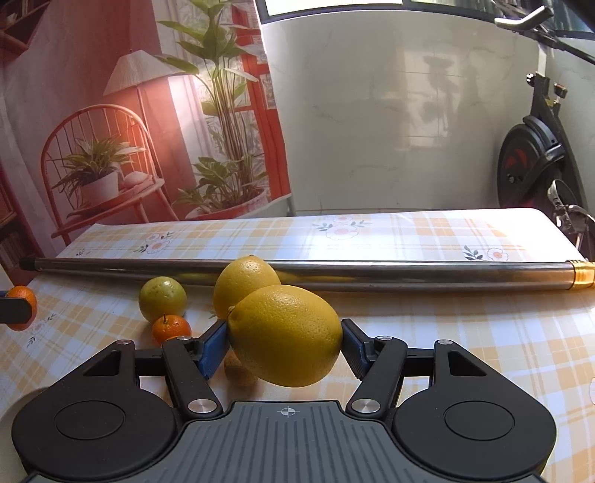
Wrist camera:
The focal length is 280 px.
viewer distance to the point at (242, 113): 92.5 centimeters
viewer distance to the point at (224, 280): 21.2 centimeters
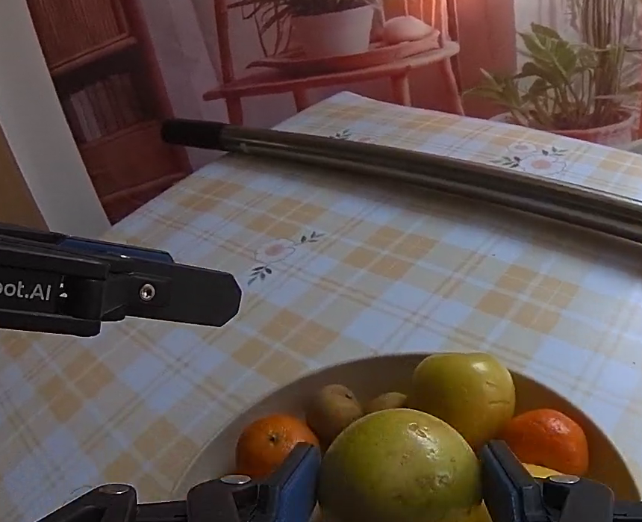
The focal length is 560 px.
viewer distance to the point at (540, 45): 96.0 centimeters
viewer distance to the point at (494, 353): 28.9 centimeters
